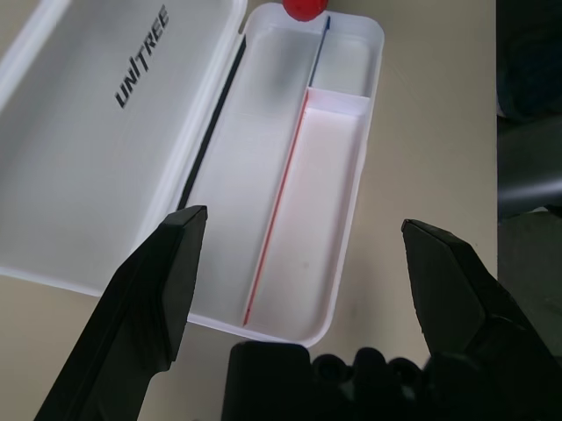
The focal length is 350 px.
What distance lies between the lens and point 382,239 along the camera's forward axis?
17.8cm

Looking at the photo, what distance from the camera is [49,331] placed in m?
0.167

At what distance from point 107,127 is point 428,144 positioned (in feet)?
0.539

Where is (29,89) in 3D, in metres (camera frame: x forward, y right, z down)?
(0.104, -0.076, -0.037)

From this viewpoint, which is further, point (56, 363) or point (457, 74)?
point (457, 74)

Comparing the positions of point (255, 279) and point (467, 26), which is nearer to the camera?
point (255, 279)

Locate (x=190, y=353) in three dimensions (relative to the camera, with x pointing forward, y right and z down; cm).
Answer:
(16.1, -4.2, 6.6)

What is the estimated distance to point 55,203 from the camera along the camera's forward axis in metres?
0.118

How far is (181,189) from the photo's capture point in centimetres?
18.0

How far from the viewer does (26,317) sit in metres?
0.170

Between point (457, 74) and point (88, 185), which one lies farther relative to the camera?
point (457, 74)

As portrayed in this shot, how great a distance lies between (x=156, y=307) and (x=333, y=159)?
0.457 ft

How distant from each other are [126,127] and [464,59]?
205mm

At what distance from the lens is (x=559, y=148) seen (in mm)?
333

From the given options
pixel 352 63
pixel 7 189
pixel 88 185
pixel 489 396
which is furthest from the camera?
pixel 352 63

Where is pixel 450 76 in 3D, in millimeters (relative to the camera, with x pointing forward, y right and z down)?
(213, 106, -84)

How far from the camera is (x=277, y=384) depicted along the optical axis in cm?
5.8

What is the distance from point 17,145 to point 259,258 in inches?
4.16

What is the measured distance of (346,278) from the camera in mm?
171

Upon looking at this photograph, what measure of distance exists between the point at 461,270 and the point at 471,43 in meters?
0.199

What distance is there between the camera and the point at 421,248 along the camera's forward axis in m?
0.108

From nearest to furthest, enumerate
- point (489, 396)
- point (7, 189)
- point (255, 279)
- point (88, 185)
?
point (489, 396), point (7, 189), point (88, 185), point (255, 279)

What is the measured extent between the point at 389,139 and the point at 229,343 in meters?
0.140
